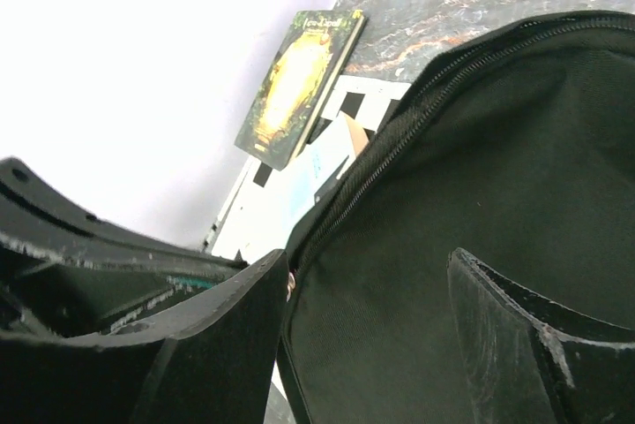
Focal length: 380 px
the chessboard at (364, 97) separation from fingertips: 311 mm
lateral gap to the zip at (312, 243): Left 29 mm
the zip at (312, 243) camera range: 197 mm
